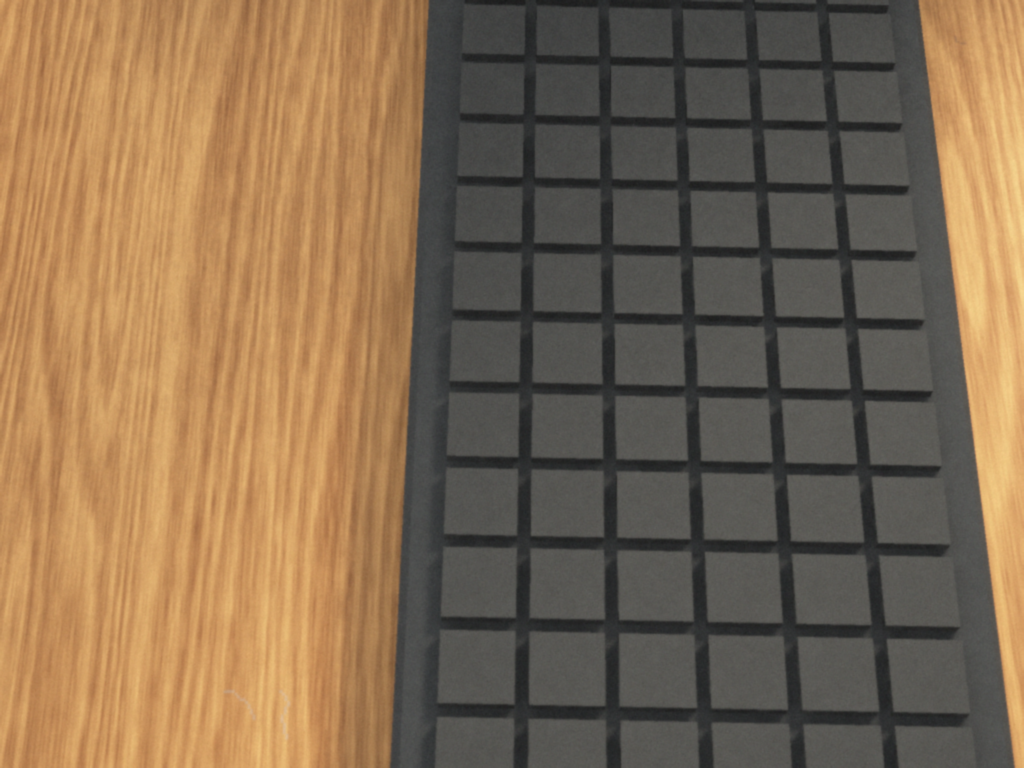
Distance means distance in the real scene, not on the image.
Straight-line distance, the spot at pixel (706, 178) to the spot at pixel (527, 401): 7 cm.
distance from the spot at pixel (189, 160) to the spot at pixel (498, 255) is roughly 9 cm
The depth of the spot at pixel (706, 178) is 41 cm.
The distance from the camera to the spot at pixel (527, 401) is 39 cm.
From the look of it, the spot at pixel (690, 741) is 35 cm from the camera.
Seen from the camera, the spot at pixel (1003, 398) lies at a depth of 41 cm.
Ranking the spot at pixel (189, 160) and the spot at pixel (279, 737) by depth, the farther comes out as the spot at pixel (189, 160).
